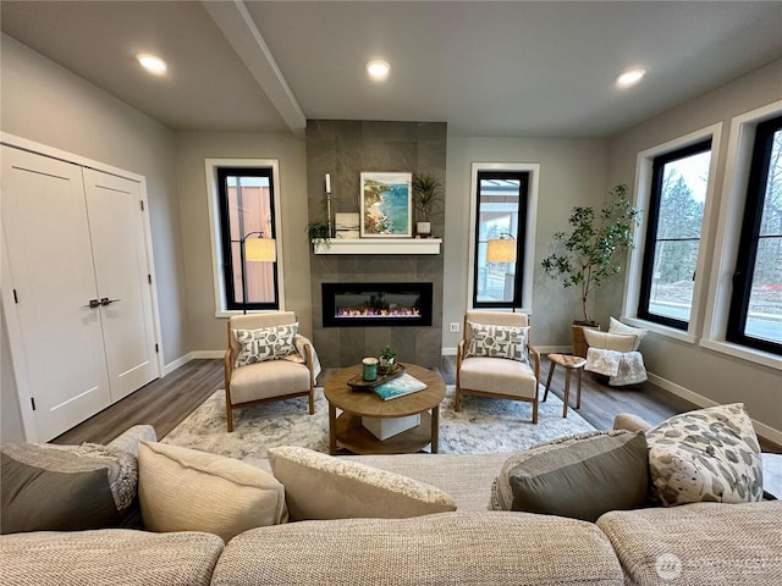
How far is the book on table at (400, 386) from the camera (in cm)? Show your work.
Edge pixels: (376, 394), (420, 380)
Physical span ≈ 31.6 cm
Apparent span = sqrt((420 - 376)^2 + (394 - 380)^2) = 46 px
Focal length ≈ 310 px
Distance from the camera = focal length * physical span / apparent span = 310 * 31.6 / 46 = 213.0 cm
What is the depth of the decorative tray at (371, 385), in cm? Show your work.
Edge pixels: (347, 386), (404, 369)
Physical span ≈ 41.2 cm
Apparent span = sqrt((404 - 347)^2 + (386 - 369)^2) = 59 px
Distance from the camera = focal length * physical span / apparent span = 310 * 41.2 / 59 = 216.5 cm
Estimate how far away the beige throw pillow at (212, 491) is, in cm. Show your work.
Edge pixels: (137, 485), (286, 504)
Physical span ≈ 37.0 cm
Apparent span = sqrt((286 - 137)^2 + (504 - 485)^2) = 150 px
Distance from the camera = focal length * physical span / apparent span = 310 * 37.0 / 150 = 76.5 cm
